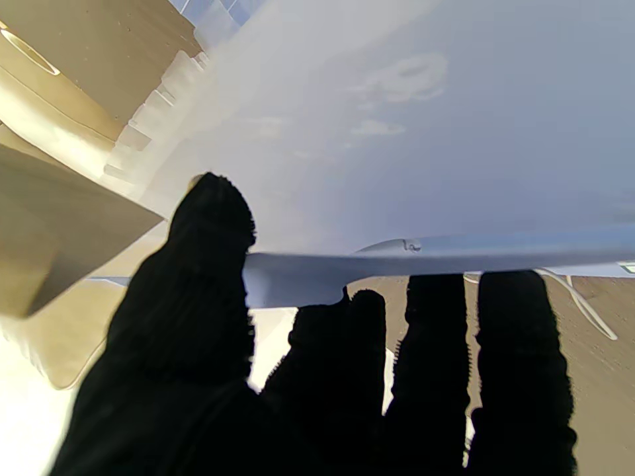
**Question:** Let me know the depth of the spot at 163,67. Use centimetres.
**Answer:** 38.7 cm from the camera.

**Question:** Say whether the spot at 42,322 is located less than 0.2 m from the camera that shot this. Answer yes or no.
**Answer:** No

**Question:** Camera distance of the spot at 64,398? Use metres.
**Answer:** Depth: 0.356 m.

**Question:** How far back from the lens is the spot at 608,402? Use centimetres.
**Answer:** 27.7 cm, roughly.

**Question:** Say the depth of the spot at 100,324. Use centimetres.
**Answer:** 39.8 cm from the camera.

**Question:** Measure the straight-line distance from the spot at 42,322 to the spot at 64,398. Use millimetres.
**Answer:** Close to 87 mm.

